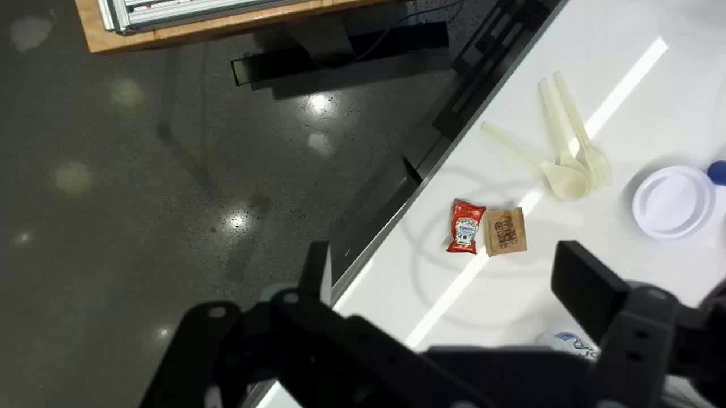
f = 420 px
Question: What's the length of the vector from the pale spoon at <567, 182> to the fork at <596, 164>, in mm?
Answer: My estimate is 38 mm.

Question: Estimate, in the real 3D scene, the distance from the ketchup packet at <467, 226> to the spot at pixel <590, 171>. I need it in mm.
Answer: 157 mm

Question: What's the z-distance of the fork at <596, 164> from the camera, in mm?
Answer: It's about 488 mm away.

